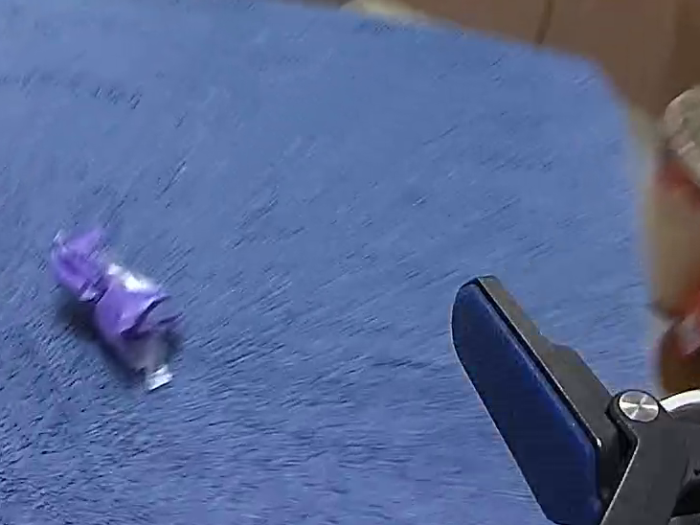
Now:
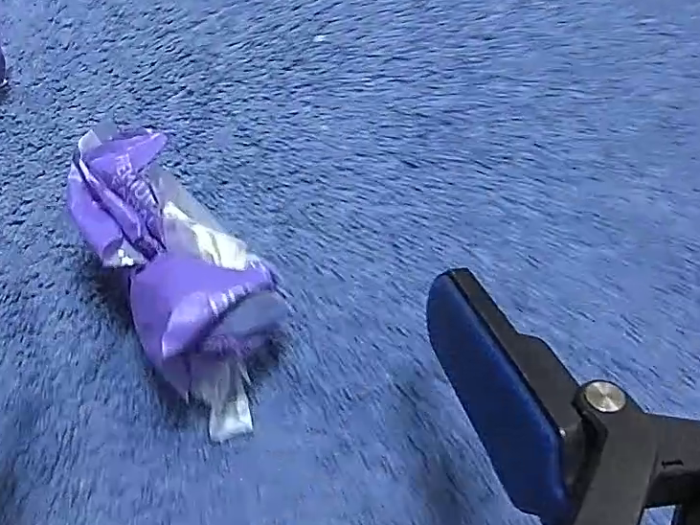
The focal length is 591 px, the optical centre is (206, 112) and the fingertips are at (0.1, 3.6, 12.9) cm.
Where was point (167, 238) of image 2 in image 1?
[111, 282]
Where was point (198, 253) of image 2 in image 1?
[129, 287]
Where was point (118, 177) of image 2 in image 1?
[81, 252]
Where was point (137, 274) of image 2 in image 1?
[96, 302]
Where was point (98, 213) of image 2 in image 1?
[72, 272]
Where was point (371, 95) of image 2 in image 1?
[217, 201]
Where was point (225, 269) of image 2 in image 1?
[145, 292]
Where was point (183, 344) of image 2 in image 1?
[128, 328]
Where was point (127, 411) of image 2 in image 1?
[99, 382]
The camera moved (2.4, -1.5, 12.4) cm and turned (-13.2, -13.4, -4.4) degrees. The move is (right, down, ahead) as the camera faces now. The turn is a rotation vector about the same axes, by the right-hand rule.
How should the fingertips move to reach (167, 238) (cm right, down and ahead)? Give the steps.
In image 1: (111, 282)
Lens distortion: too large to triangulate
Depth by eye ≈ 13.3 cm
Right of the camera = (x - centre x) × depth / focal length = (167 - 206) × 13.3 / 591 = -0.9 cm
Down from the camera = (y - centre y) × depth / focal length = (238 - 112) × 13.3 / 591 = 2.8 cm
From the fingertips = (right, down, depth) - fingertips = (-0.9, 2.8, 13.3) - (0.1, 3.6, 12.9) = (-1.0, -0.8, 0.4) cm
Between the fingers? maybe
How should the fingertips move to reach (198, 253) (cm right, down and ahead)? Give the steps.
In image 1: (129, 287)
Lens distortion: too large to triangulate
Depth by eye ≈ 13.0 cm
Right of the camera = (x - centre x) × depth / focal length = (198 - 206) × 13.0 / 591 = -0.2 cm
Down from the camera = (y - centre y) × depth / focal length = (253 - 112) × 13.0 / 591 = 3.1 cm
From the fingertips = (right, down, depth) - fingertips = (-0.2, 3.1, 13.0) - (0.1, 3.6, 12.9) = (-0.3, -0.5, 0.1) cm
Between the fingers? yes
